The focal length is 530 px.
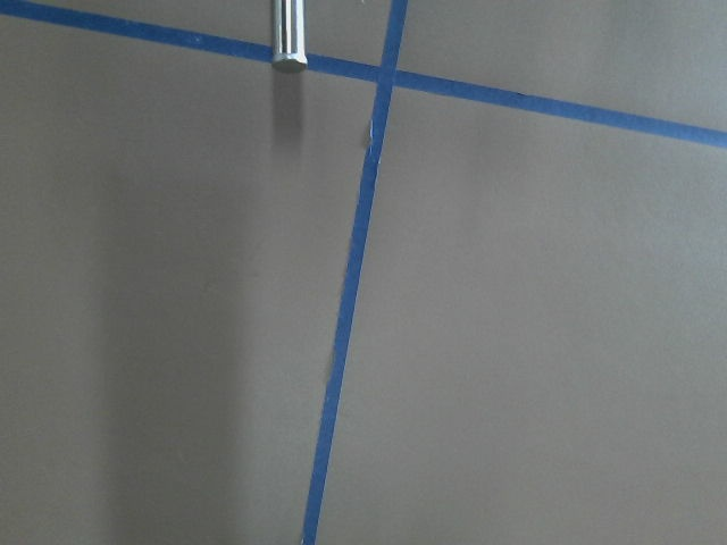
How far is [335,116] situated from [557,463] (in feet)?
0.929

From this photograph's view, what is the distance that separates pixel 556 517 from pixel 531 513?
0.019 metres

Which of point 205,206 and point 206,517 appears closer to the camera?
point 205,206

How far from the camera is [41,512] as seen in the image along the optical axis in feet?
1.142

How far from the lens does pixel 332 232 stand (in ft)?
1.117

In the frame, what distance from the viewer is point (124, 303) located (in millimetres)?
336

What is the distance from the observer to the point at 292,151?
33.3 cm

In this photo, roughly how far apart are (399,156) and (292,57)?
9.7cm

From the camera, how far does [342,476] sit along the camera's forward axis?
361mm

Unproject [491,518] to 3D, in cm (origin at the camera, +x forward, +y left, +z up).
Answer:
(37.2, -9.0, -17.6)

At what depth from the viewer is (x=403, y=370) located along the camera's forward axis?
1.164ft

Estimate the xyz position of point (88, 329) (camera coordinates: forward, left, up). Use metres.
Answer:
(0.336, 0.177, -0.038)

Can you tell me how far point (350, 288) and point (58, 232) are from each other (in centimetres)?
18.6

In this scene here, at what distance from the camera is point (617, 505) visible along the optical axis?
0.378m

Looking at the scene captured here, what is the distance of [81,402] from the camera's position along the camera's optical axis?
1.120 feet

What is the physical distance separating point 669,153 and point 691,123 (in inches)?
0.97

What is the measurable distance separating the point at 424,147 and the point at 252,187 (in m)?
0.113

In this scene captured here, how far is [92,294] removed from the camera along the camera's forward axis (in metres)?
0.334

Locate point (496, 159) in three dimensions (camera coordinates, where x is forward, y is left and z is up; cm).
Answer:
(34.2, -8.6, 7.3)
